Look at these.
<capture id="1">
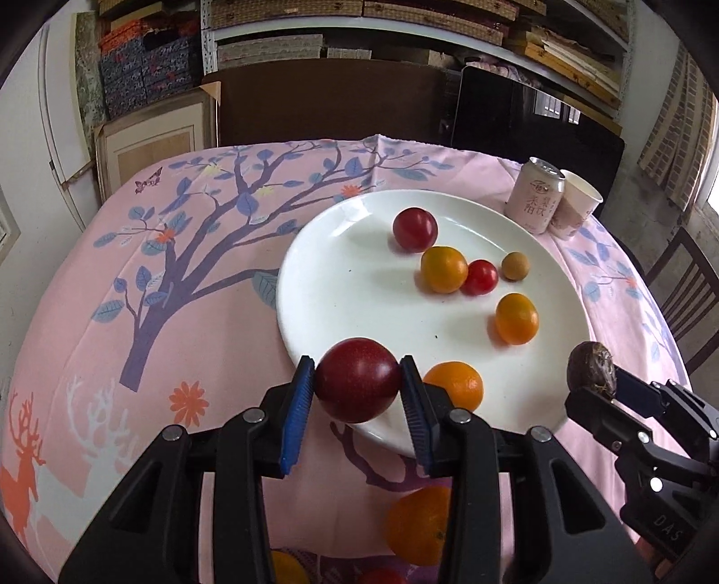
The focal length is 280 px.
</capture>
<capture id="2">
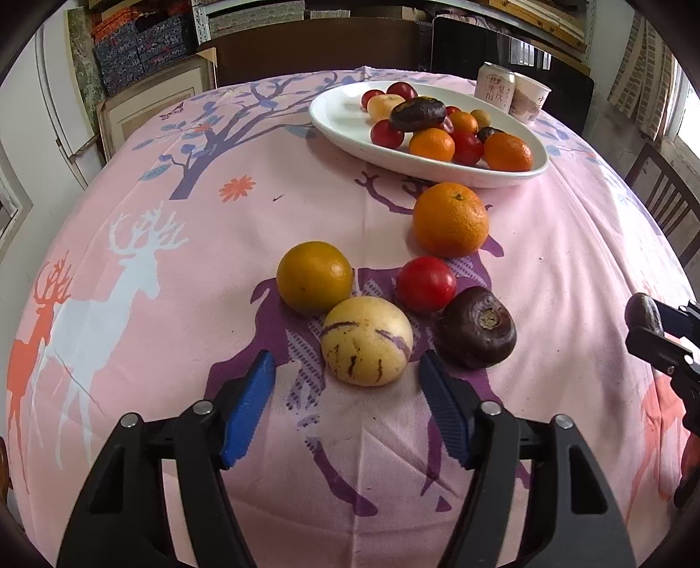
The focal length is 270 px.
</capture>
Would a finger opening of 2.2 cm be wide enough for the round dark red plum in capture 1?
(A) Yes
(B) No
B
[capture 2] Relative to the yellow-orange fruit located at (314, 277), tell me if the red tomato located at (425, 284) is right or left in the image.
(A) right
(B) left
A
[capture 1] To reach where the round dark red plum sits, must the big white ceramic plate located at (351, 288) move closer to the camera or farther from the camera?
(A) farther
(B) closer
B
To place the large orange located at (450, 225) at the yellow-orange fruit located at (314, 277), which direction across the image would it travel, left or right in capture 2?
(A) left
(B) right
A
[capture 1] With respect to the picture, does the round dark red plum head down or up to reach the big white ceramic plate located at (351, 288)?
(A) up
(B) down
A
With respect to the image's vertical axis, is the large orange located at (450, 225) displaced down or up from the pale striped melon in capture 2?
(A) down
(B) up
B
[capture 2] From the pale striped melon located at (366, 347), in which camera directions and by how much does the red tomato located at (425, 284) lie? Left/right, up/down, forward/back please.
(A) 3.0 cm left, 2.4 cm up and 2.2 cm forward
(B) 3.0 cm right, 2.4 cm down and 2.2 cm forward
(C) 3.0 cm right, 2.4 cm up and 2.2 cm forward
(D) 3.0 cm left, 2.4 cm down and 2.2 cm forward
C
